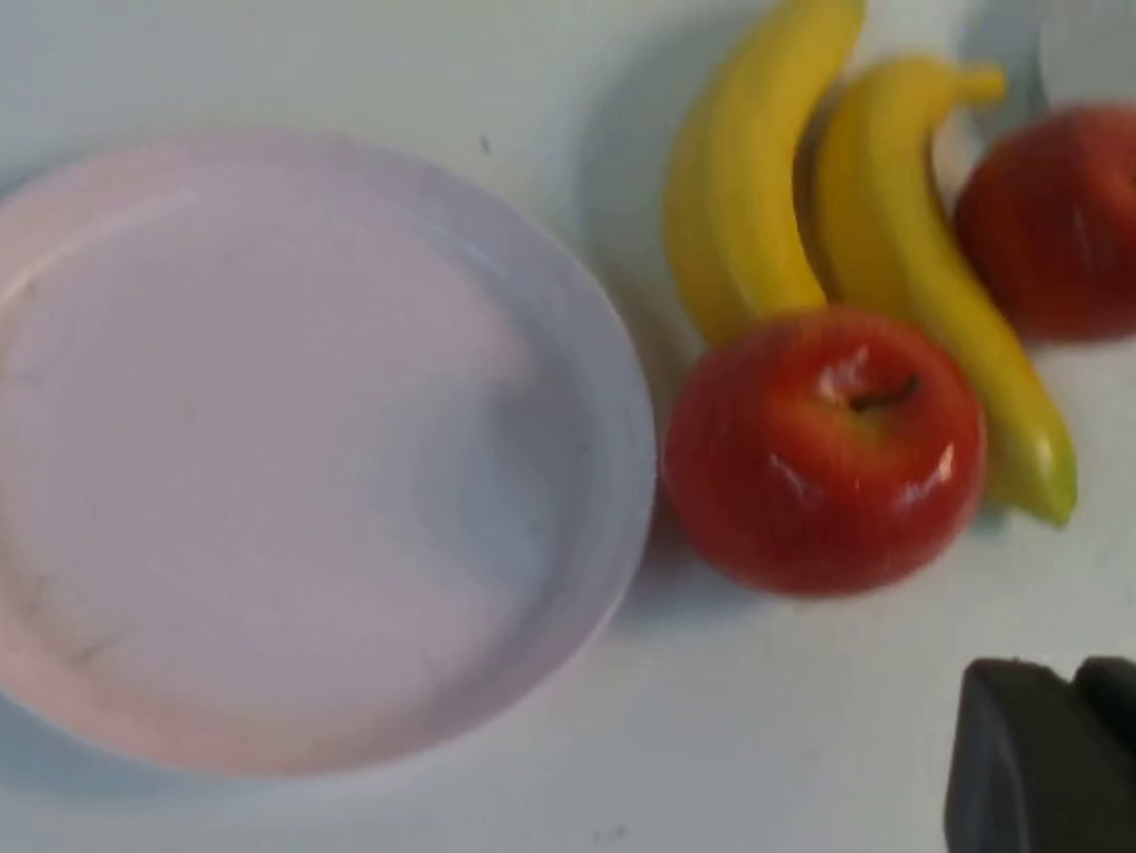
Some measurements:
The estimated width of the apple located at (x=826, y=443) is 0.08 m.
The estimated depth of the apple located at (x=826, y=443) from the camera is 0.27 m.
